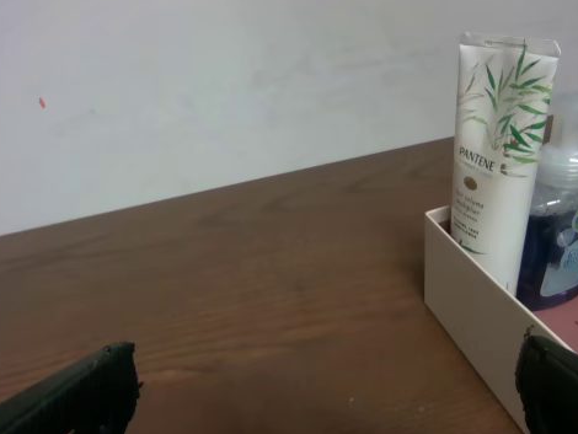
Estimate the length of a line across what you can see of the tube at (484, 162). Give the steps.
Real size ~ 5.0 cm
Edges: (454, 160), (535, 167)
Size in pixels = sqrt((535 - 454)**2 + (167 - 160)**2) = 81 px
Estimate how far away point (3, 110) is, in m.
0.502
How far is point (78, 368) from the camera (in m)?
0.077
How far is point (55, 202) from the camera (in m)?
0.571
